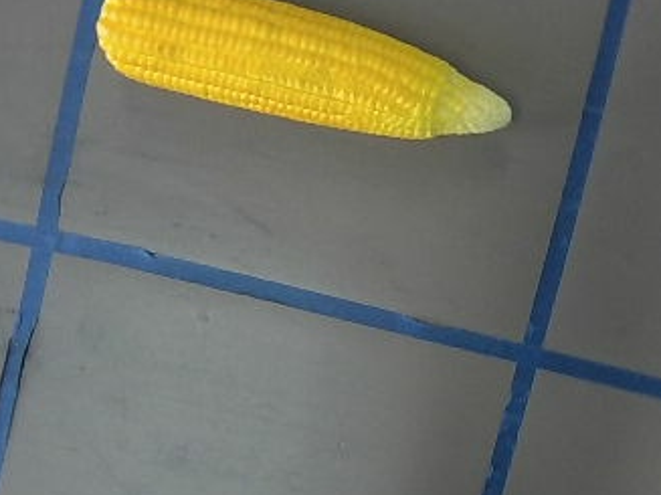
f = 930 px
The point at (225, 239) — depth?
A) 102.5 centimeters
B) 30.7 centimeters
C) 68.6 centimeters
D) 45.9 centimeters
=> D) 45.9 centimeters
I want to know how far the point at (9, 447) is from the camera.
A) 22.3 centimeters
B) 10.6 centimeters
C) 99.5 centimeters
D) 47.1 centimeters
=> D) 47.1 centimeters
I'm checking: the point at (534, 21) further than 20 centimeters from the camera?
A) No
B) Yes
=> B) Yes
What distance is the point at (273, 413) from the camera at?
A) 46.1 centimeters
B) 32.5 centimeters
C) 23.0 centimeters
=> A) 46.1 centimeters
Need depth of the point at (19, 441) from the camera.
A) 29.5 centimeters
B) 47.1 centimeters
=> B) 47.1 centimeters
